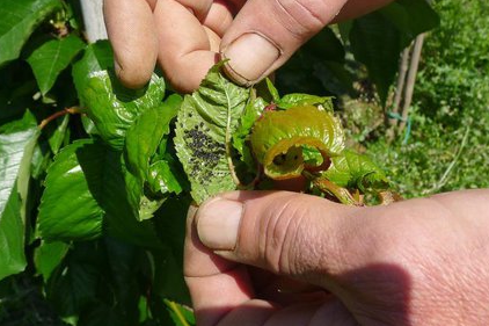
Between the wooden stake seen at (411,75) and the curled leaf seen at (293,139), the object deeper in the scene is the wooden stake.
To grasp the curled leaf seen at (293,139), the gripper must open about 2.8 cm.
